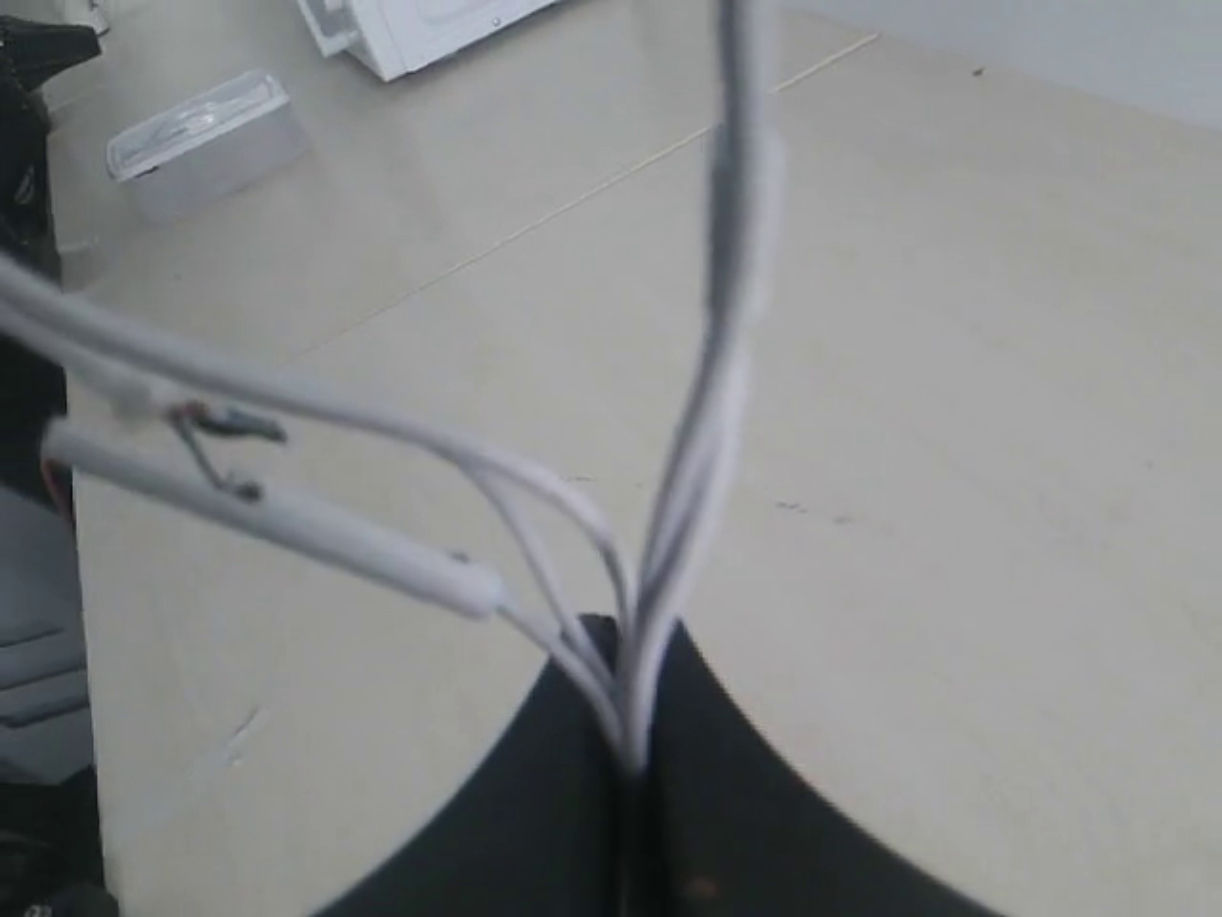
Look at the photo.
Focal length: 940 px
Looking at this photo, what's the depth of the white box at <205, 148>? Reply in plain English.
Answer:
Looks like 92.0 cm.
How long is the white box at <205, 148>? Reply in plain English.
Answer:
I'd put the white box at <205, 148> at 17.0 cm.
